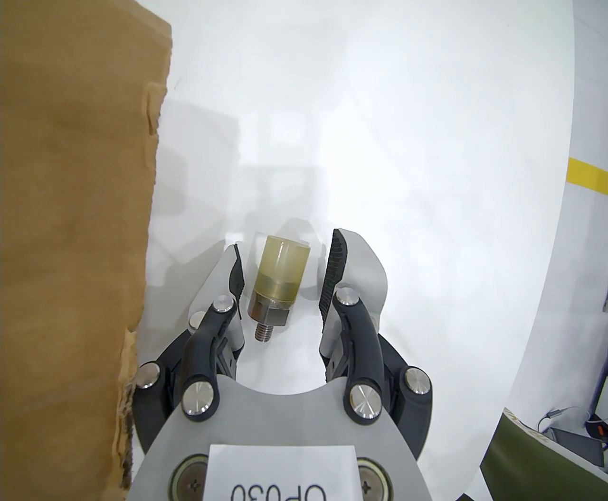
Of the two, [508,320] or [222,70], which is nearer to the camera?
[222,70]

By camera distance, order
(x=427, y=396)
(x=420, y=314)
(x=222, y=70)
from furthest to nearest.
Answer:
1. (x=420, y=314)
2. (x=222, y=70)
3. (x=427, y=396)

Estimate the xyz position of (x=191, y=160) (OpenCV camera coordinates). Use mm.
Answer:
(-54, -48, 126)

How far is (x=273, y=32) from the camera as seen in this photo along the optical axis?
12.0cm

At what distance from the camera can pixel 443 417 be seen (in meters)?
0.161

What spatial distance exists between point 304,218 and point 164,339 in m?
0.111

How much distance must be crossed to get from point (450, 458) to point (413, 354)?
11.1 cm

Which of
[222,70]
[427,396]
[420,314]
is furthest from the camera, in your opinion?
[420,314]

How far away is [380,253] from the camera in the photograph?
0.464 ft

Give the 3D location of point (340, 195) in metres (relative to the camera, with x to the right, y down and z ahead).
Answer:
(0.031, -0.031, 0.135)

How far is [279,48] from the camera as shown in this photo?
0.122 m

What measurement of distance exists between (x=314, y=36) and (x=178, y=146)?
0.328ft

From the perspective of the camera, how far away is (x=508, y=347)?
0.519ft

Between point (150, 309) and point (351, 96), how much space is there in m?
0.172

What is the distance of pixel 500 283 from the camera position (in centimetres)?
15.1

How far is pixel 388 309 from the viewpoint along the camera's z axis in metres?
0.146

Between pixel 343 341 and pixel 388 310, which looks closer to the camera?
pixel 343 341

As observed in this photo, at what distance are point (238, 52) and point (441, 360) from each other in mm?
235

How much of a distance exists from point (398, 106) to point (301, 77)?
0.060 meters

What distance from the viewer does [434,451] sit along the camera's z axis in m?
0.166

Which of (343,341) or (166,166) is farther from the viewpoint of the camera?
(166,166)

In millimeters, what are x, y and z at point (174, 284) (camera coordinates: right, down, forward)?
(-67, 22, 135)

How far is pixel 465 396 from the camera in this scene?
6.33 inches
